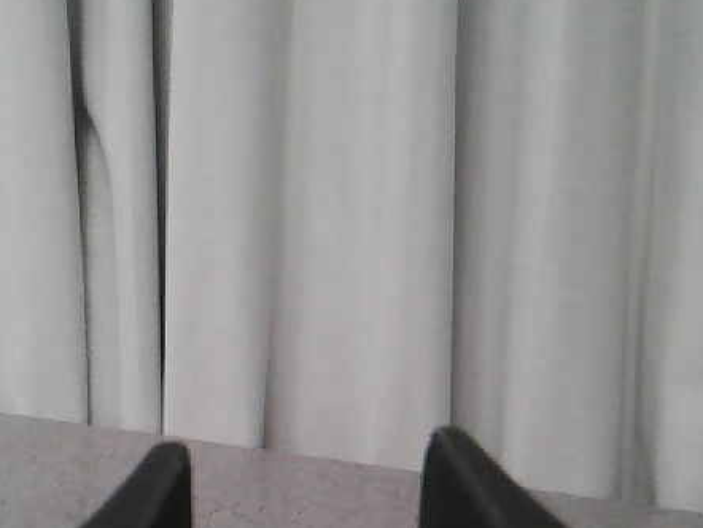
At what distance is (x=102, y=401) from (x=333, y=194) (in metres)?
0.30

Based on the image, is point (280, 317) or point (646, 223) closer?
point (646, 223)

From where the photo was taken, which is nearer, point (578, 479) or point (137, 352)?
point (578, 479)

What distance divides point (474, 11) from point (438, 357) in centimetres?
28.9

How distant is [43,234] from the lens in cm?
71.5

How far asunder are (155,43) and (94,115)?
0.283 ft

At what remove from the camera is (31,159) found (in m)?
0.71

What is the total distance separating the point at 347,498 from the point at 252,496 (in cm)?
7.6

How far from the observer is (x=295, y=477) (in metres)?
0.65

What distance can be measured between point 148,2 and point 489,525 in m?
0.68

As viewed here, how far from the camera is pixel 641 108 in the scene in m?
0.65

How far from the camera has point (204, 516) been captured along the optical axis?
0.57 meters

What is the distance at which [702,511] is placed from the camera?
65.2cm

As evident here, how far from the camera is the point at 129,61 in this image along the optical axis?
0.68 m

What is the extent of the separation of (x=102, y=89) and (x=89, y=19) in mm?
65

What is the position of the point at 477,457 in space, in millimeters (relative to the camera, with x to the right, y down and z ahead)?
(17, 25, 103)

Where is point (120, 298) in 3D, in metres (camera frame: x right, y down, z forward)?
(-0.216, 0.032, 0.715)

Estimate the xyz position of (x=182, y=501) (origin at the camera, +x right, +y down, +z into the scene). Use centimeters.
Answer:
(-2.1, 3.0, 9.7)

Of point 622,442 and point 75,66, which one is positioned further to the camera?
point 75,66

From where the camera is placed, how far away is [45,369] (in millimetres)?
733

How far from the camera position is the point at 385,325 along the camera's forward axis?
674 millimetres
